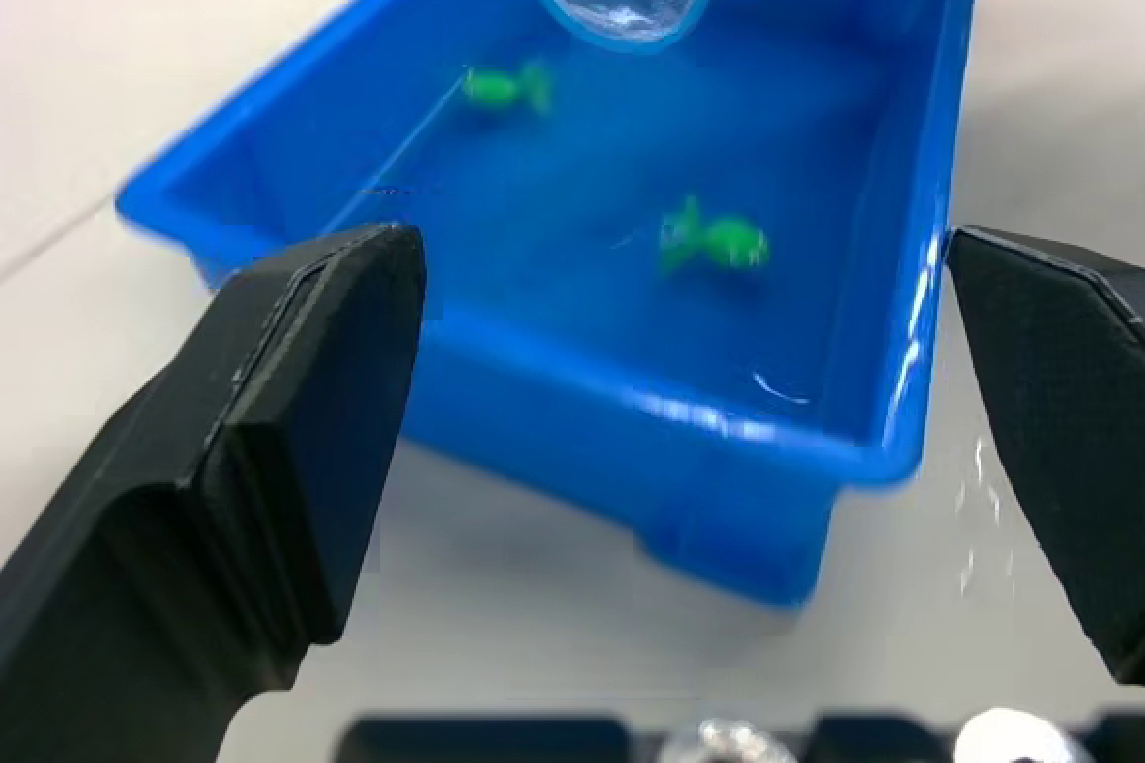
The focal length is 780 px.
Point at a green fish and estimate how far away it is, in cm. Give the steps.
Location: (732, 240)
Opposite edges: (660, 233), (761, 231)
Apparent size = √((761 - 660)² + (233 - 231)²) = 101 px
Physical size ≈ 3.6 cm
Depth = focal length × physical size / apparent size = 780 × 3.6 / 101 = 27.8 cm
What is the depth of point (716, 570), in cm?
21.3
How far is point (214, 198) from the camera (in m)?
0.216
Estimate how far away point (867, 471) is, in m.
0.162
